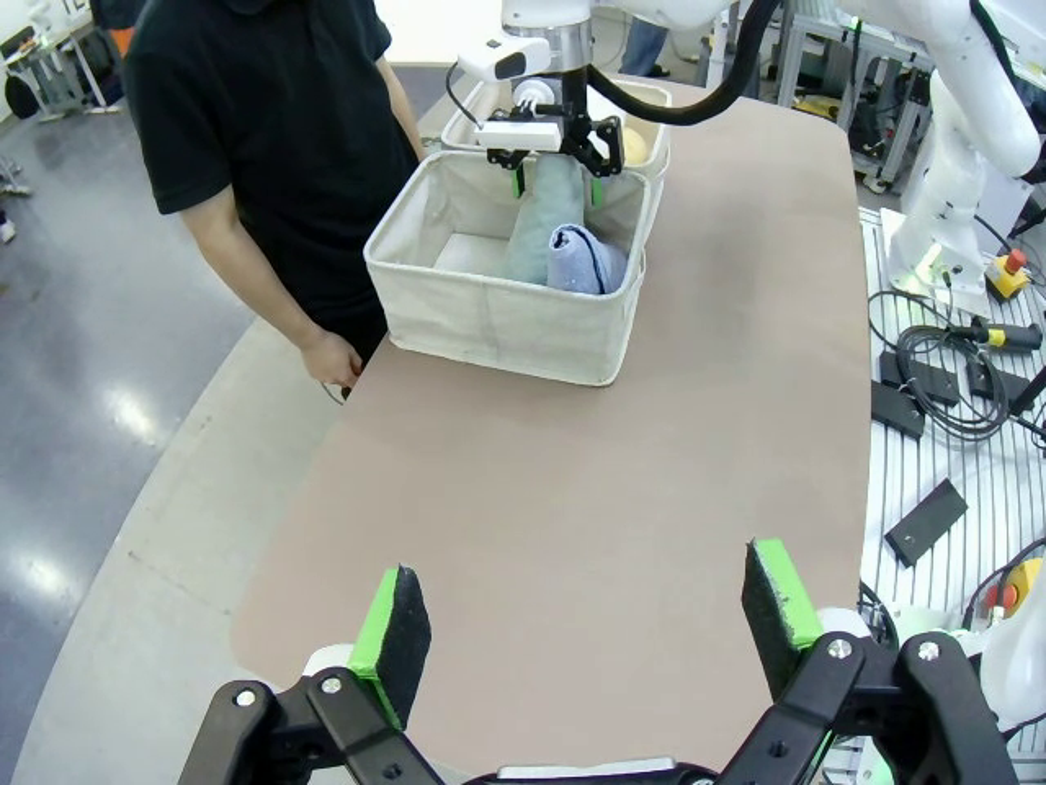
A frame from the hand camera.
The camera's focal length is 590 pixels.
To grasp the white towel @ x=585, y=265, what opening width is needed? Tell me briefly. About 5.6cm across.
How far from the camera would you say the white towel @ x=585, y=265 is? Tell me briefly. Looks like 55.1cm.
